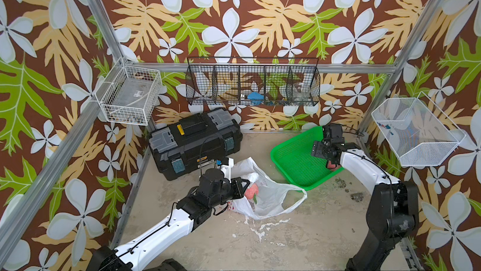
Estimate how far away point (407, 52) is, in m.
0.887
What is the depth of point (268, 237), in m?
0.866
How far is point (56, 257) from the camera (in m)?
0.617
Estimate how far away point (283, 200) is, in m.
0.872
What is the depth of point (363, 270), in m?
0.629
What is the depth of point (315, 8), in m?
0.786
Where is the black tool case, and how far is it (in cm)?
(178, 150), 92.0 cm
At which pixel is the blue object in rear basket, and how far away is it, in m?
(255, 98), 0.961 m
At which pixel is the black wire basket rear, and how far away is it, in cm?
(229, 81), 99.5 cm
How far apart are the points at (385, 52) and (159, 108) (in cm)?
109.6
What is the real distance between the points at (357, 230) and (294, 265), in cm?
30.5
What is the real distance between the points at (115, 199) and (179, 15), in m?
0.775
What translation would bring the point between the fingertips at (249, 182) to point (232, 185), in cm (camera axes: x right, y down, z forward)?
-5.9, 0.0, -8.5
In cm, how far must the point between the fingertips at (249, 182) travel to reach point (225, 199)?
14.0
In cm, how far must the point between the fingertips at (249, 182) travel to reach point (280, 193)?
17.1
